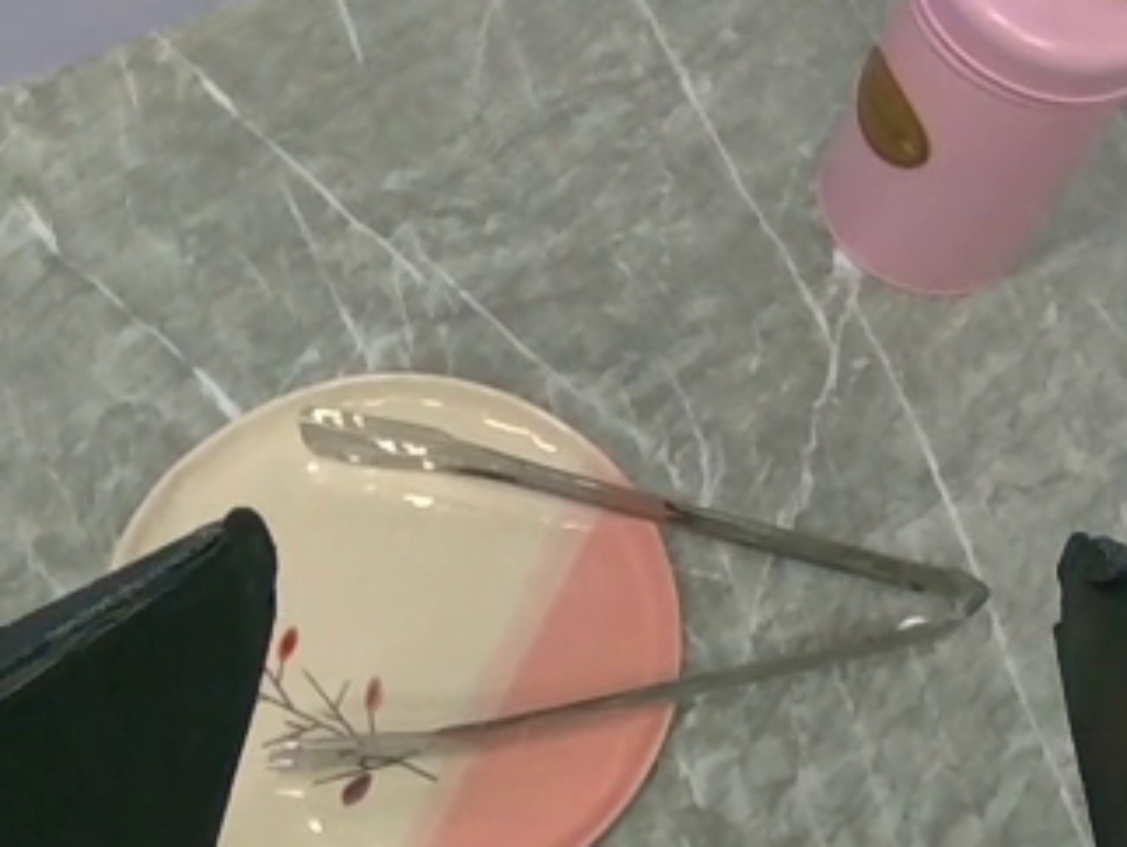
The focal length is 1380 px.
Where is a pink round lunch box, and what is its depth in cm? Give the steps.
Pixel: (1013, 54)
Opposite edges: (893, 7), (1089, 148)
Size in the image = sqrt((1089 - 893)^2 + (148 - 7)^2) = 241 px
Actual size ≈ 9.9 cm
Distance = focal length * actual size / size in the image = 1380 * 9.9 / 241 = 56.7 cm
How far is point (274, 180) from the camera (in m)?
0.60
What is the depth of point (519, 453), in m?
0.55
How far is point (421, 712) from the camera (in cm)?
49.4
